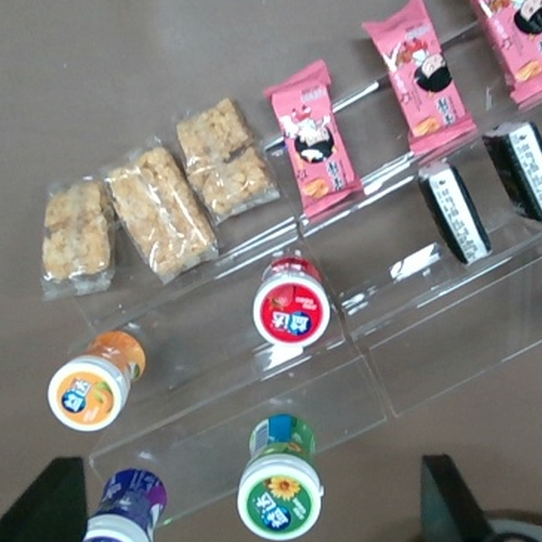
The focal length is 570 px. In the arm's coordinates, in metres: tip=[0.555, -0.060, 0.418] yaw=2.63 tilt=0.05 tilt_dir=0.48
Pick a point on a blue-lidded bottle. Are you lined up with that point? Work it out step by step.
Blue-lidded bottle: pixel (113, 536)
Spot straight below the gripper: (293, 278)
Offset right in the image ~ -0.120 m
Offset up in the image ~ -0.162 m
Image right, in the arm's axes = (cos(yaw), sin(yaw)) = (cos(2.63), sin(2.63)) = (-0.872, 0.490)
Image up, in the arm's axes = (-sin(yaw), cos(yaw)) = (-0.490, -0.872)
Move = offset right * image right + offset up * image up = -0.120 * (-0.872, 0.490) + (-0.162) * (-0.490, -0.872) = (0.184, 0.082) m
New position = tip + move = (0.555, -0.060) + (0.184, 0.082) = (0.739, 0.022) m
Length of the move = sqrt(0.184**2 + 0.082**2) = 0.201 m
Lined up (within 0.02 m)? 0.201 >= 0.02, so no
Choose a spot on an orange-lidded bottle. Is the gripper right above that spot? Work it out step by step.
Orange-lidded bottle: pixel (92, 380)
Spot straight below the gripper: (293, 278)
Offset right in the image ~ -0.149 m
Offset up in the image ~ -0.074 m
Image right, in the arm's axes = (cos(yaw), sin(yaw)) = (cos(2.63), sin(2.63)) = (-0.872, 0.490)
Image up, in the arm's axes = (-sin(yaw), cos(yaw)) = (-0.490, -0.872)
Move = offset right * image right + offset up * image up = -0.149 * (-0.872, 0.490) + (-0.074) * (-0.490, -0.872) = (0.166, -0.008) m
New position = tip + move = (0.555, -0.060) + (0.166, -0.008) = (0.721, -0.068) m
Length of the move = sqrt(0.166**2 + (-0.008)**2) = 0.166 m
Lined up (within 0.02 m)? 0.166 >= 0.02, so no
